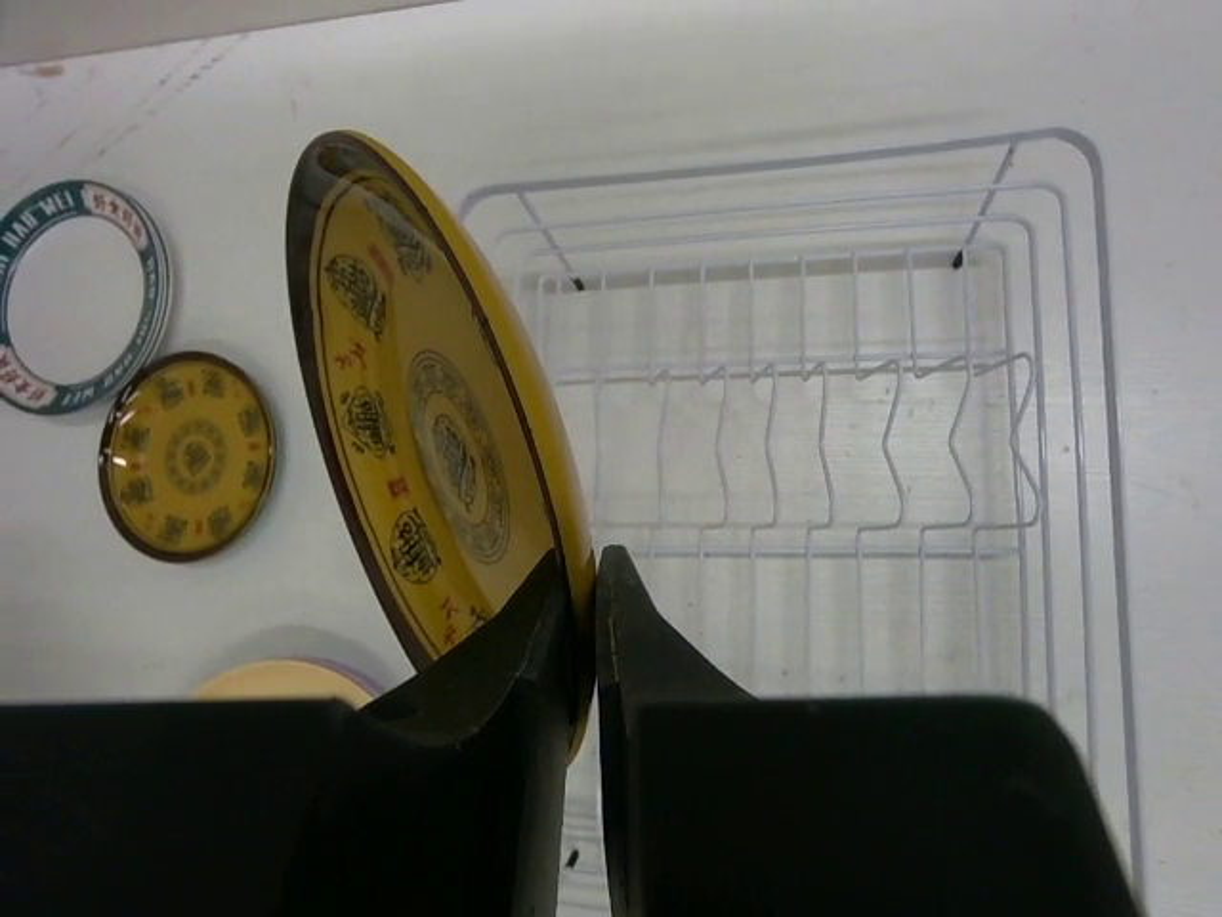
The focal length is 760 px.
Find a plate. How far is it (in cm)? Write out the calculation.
Pixel: (188, 434)
Opposite edges: (141, 548), (232, 365)
Size in pixels = sqrt((232 - 141)^2 + (548 - 365)^2) = 204 px
Physical size: about 14.6 cm
Distance from the camera = focal length * physical size / size in pixels = 760 * 14.6 / 204 = 54.4 cm
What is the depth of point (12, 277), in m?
0.596
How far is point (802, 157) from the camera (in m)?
0.465
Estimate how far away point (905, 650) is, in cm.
42.9
